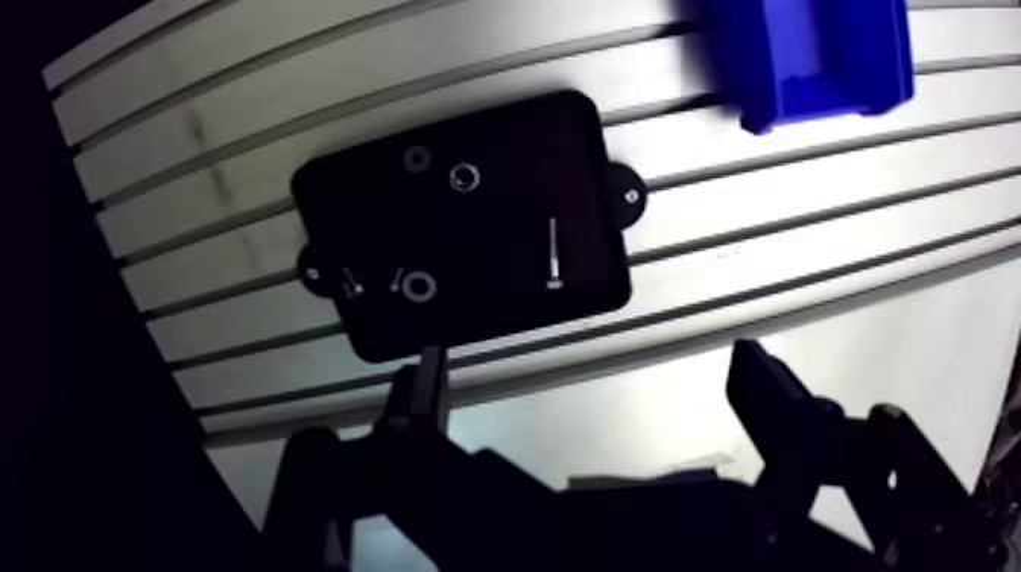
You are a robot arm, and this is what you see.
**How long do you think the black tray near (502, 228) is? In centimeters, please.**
about 22.0 centimetres

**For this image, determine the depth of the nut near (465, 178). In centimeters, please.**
about 36.5 centimetres

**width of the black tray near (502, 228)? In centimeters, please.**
about 15.0 centimetres

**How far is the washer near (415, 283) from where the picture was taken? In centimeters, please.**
about 39.9 centimetres

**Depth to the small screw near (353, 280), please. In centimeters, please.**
about 39.5 centimetres

